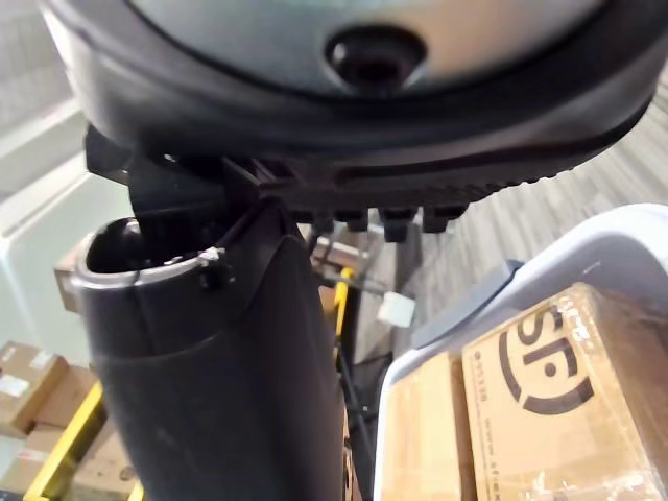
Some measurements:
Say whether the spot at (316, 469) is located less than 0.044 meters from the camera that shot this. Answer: No.
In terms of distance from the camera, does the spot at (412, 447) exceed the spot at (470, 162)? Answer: Yes.
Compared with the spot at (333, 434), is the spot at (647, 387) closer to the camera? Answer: No.
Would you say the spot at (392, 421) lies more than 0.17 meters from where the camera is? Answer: Yes.
